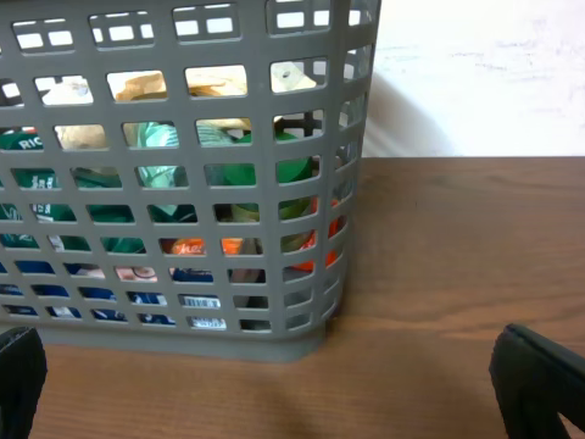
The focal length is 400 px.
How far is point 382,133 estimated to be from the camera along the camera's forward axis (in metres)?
0.601

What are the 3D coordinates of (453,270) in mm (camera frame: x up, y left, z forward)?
(-48, -153, 381)

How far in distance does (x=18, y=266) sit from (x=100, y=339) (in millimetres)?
92

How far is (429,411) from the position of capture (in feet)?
0.860

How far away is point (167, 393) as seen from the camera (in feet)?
0.929

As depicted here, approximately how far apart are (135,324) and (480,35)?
0.525 metres

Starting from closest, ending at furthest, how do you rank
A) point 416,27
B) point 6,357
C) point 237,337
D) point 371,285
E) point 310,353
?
point 6,357 < point 237,337 < point 310,353 < point 371,285 < point 416,27

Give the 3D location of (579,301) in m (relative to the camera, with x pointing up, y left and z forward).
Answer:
(-0.068, -0.239, 0.337)

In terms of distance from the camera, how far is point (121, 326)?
0.285 metres

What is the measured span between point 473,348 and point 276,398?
0.153m

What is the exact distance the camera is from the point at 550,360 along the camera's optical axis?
0.077 metres

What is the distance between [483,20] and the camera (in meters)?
0.502

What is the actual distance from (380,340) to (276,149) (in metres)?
0.200

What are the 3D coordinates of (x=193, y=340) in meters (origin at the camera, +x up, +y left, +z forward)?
(-0.093, 0.076, 0.299)

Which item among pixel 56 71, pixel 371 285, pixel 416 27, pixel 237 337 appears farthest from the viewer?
pixel 416 27

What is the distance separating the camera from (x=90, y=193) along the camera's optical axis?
0.205 meters

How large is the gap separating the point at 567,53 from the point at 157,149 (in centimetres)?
55.5

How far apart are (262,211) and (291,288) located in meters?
0.063

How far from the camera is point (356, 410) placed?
0.266m

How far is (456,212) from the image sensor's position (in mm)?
469

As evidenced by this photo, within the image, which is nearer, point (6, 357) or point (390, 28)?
point (6, 357)

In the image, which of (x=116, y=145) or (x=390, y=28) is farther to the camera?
(x=390, y=28)
